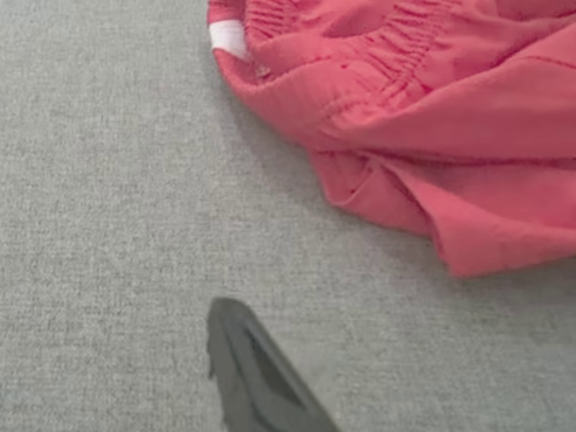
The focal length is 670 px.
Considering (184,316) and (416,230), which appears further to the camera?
(416,230)

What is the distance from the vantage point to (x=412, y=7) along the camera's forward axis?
0.229m

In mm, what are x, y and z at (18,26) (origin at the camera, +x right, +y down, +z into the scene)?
(-113, -84, 276)

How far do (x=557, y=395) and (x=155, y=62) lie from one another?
0.576 feet

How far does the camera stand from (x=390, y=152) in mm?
208

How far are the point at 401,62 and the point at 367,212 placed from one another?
48 millimetres

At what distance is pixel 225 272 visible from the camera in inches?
7.49

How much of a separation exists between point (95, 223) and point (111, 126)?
0.049m

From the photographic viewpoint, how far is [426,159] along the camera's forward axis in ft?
0.685

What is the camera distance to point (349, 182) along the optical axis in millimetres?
215

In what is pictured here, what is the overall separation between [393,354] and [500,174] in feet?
0.201

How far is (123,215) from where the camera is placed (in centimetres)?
19.8

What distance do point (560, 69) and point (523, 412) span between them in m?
0.089

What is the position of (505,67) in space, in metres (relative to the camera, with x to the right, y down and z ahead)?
(0.054, -0.038, 0.203)

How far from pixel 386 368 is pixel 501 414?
2.7 cm

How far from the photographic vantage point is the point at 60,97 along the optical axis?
23.7 cm

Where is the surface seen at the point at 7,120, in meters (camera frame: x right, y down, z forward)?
(-0.096, -0.035, 0.222)

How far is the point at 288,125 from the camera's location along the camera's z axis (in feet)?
0.695

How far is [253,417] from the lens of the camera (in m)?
0.083
